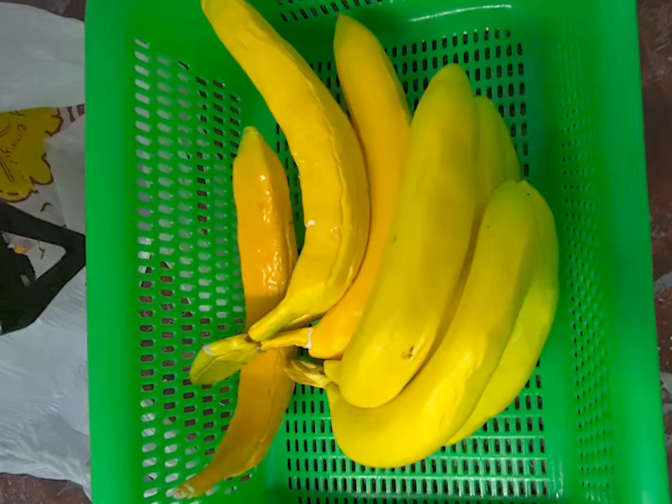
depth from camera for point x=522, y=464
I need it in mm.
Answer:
About 249 mm.
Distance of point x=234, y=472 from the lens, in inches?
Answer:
Around 10.4 in.
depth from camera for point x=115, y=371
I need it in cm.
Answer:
Its depth is about 26.6 cm.
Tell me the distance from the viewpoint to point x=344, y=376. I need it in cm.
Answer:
Maybe 22.0 cm.
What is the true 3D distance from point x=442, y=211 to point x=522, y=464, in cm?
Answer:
Approximately 15.5 cm.
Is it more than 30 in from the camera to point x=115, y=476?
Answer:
no
